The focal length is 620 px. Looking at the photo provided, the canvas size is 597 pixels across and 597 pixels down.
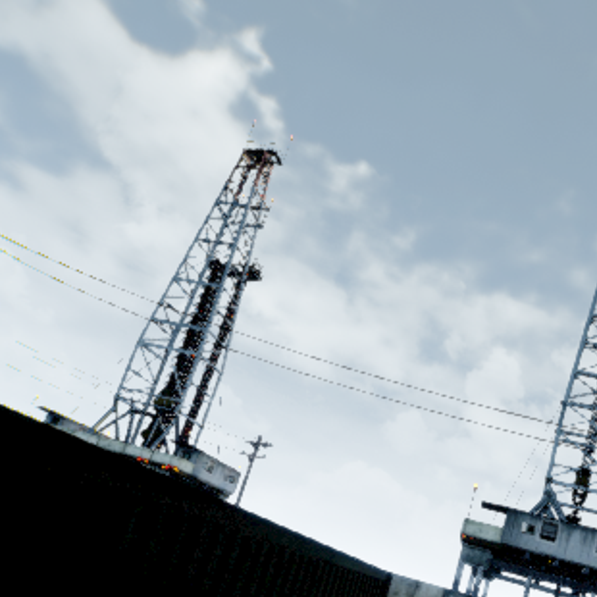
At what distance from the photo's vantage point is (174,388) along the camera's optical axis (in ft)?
175

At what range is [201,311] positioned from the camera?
55644 mm

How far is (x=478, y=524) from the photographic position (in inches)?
1105

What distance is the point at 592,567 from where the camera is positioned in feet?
83.4

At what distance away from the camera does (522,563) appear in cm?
2984

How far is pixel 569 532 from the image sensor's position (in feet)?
87.0

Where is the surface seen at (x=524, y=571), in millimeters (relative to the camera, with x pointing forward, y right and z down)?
(27438, 11098, 13394)

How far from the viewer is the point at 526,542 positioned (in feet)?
88.3

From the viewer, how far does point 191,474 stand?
42.1m

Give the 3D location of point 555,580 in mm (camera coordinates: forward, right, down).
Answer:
(26685, 12400, 13606)

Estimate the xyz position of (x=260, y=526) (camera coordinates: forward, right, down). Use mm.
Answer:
(5301, -348, 2050)

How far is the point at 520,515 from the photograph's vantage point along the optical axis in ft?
90.6
